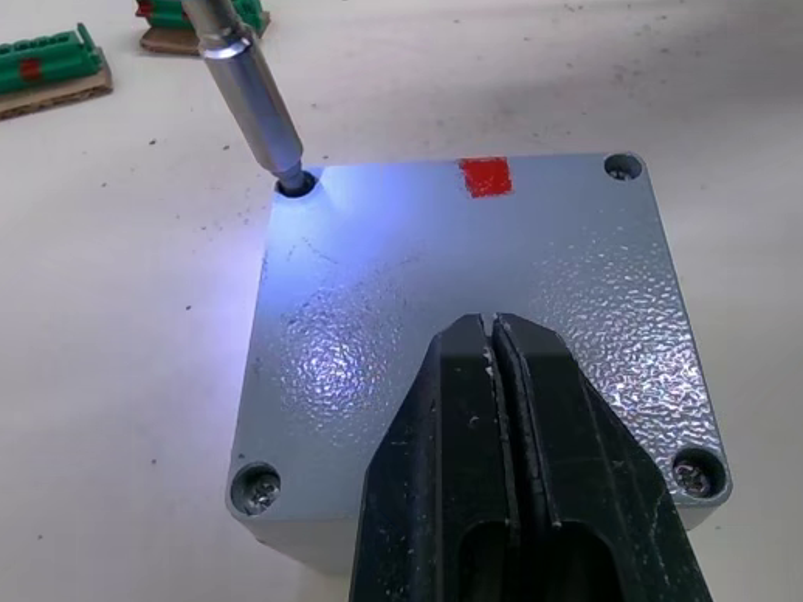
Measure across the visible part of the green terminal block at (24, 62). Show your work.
Physical span ≈ 1.7 cm
Endpoints: (19, 40), (30, 87)
Span in the image = √((30 - 19)² + (87 - 40)²) = 48 px
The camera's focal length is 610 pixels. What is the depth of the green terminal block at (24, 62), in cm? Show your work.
Depth = focal length × physical span / span in the image = 610 × 1.7 / 48 = 21.6 cm
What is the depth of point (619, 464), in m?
0.06
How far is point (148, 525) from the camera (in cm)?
13.6
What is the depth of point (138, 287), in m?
0.17
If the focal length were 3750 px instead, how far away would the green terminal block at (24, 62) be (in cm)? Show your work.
Depth = focal length × physical span / span in the image = 3750 × 1.7 / 48 = 132.8 cm
